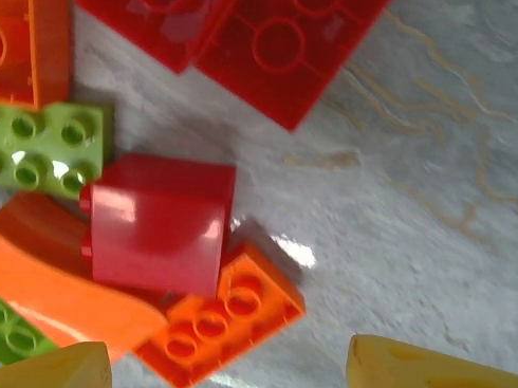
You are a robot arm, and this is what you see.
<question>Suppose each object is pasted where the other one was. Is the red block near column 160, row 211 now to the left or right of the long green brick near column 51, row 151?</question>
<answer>left</answer>
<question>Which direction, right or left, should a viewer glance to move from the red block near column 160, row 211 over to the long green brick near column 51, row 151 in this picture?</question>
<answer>left</answer>
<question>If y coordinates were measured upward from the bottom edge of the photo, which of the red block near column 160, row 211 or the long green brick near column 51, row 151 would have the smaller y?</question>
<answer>the red block</answer>
